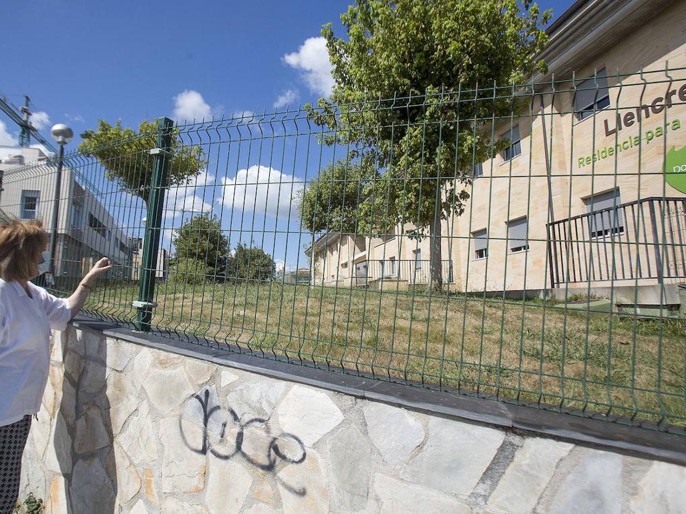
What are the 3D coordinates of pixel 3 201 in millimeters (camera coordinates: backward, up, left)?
(-4977, 728, 4438)

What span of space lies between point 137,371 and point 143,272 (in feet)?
2.34

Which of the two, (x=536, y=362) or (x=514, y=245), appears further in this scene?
(x=514, y=245)

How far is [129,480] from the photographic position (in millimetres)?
2523

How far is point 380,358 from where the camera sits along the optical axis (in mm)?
3104

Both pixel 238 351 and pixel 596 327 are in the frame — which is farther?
pixel 596 327

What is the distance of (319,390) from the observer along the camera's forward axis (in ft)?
6.52

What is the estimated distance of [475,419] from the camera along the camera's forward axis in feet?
5.40

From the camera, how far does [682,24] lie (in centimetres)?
898

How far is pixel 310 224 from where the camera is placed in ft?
7.94

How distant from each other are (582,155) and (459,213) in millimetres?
7382

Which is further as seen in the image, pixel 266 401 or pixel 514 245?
pixel 514 245

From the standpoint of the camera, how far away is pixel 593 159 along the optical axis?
150 centimetres

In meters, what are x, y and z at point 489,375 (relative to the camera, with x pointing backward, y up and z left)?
(-2.80, -0.82, -1.01)

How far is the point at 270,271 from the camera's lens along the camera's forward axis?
8.12 feet

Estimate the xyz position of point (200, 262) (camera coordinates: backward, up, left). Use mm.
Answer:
(-2702, -35, 990)

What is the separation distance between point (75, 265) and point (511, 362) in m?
3.92

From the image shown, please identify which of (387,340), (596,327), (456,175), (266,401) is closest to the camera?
(266,401)

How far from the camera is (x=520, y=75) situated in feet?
29.8

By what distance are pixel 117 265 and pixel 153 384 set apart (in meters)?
1.11

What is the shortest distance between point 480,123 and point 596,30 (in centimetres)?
1063

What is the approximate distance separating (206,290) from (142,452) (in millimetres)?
1104

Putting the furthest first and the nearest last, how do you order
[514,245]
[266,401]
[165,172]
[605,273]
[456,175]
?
1. [514,245]
2. [605,273]
3. [165,172]
4. [456,175]
5. [266,401]
